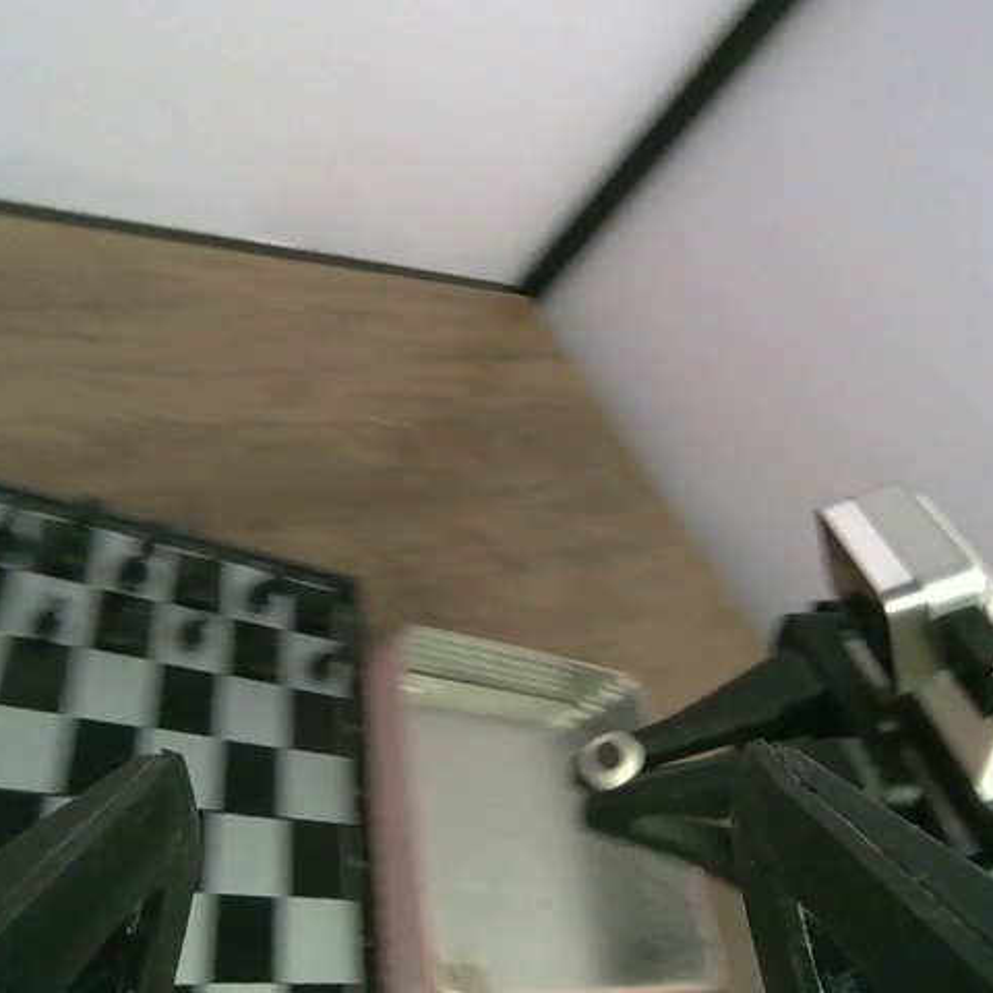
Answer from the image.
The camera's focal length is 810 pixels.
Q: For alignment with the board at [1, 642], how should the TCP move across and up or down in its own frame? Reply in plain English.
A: Move the gripper 189 mm left and 118 mm down.
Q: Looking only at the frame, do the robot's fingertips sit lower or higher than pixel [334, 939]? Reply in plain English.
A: The robot's fingertips are higher in the frame.
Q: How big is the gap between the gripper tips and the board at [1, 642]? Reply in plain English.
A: I'd put it at 301 mm.
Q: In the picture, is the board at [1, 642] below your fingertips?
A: No.
